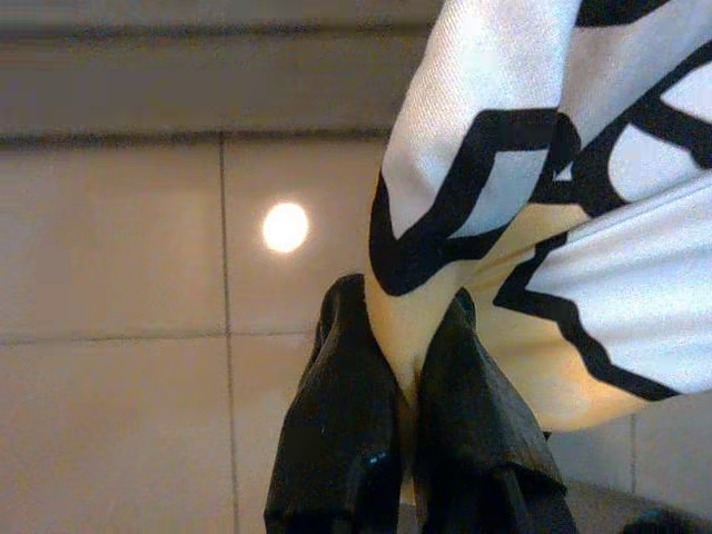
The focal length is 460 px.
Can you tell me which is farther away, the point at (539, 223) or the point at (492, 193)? point at (539, 223)
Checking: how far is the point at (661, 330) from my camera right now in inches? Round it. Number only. 4
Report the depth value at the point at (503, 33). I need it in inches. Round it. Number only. 2
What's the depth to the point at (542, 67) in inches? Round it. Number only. 2
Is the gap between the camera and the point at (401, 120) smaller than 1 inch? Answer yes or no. no
